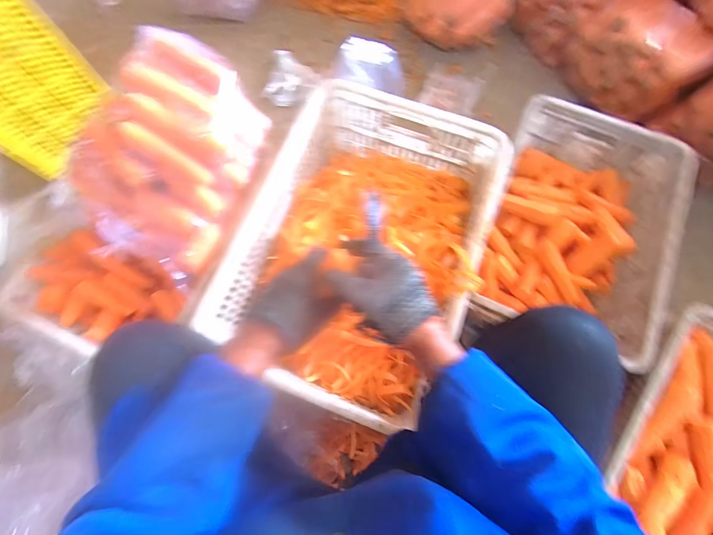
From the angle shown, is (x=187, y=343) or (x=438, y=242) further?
(x=438, y=242)

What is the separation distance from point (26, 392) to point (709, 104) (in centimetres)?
182.3

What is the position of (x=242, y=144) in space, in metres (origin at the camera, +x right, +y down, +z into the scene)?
(-0.214, -0.229, 0.612)

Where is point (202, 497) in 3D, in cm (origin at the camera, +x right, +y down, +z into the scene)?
(-13.6, 20.3, 29.0)

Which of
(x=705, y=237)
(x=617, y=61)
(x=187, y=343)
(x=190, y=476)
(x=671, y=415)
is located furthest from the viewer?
(x=705, y=237)

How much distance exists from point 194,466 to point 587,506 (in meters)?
0.335

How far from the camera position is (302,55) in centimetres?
132.6

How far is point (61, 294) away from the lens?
67.3 cm

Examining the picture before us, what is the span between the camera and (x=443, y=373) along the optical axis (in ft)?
1.074

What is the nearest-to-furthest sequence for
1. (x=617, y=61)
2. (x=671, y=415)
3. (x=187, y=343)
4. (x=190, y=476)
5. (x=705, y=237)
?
(x=190, y=476) < (x=187, y=343) < (x=671, y=415) < (x=617, y=61) < (x=705, y=237)

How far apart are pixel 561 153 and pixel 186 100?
0.869 meters

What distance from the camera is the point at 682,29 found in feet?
2.913

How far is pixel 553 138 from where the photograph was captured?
2.733 ft

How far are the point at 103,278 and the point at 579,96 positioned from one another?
4.861 feet

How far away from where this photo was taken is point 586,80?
1.062 m

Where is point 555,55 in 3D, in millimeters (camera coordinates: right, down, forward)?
(662, -707, 1089)

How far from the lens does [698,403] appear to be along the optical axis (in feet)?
1.827

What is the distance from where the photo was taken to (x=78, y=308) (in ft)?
2.253

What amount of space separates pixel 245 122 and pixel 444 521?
0.644 m

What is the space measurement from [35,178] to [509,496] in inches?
56.41

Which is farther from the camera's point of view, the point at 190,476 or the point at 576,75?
the point at 576,75

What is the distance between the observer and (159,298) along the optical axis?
0.702 meters

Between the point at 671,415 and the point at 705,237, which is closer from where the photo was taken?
the point at 671,415
